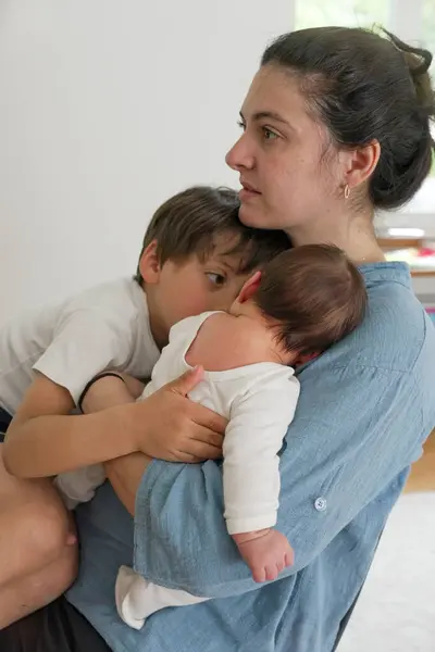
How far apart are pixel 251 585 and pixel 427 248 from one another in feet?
8.39

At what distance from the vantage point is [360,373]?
0.96 meters

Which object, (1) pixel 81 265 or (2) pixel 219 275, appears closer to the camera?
(2) pixel 219 275

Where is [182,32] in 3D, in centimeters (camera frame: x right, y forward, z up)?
(-10, 221, 86)

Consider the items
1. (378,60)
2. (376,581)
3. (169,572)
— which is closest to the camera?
(169,572)

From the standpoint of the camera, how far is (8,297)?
2.27 m

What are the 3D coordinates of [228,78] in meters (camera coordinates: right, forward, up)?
(0.03, 2.29, 0.75)

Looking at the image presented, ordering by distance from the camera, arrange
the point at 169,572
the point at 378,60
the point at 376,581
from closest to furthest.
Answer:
the point at 169,572
the point at 378,60
the point at 376,581

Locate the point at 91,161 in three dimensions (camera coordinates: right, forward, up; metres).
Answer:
(-0.37, 2.22, 0.48)

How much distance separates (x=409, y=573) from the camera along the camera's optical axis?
7.43 feet

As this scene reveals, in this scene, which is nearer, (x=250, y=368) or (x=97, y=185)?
(x=250, y=368)

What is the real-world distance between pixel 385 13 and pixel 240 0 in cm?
118

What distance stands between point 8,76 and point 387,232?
1778mm

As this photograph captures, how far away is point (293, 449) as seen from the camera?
0.92 m

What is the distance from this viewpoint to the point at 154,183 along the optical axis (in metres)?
2.30

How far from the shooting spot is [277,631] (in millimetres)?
1054

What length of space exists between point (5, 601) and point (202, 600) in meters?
0.29

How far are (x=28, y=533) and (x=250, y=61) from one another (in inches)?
65.9

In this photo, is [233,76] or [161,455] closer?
[161,455]

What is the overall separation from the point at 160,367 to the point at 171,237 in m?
0.28

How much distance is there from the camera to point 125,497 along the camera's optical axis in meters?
0.99

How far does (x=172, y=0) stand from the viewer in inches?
86.0

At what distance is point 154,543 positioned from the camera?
0.94m
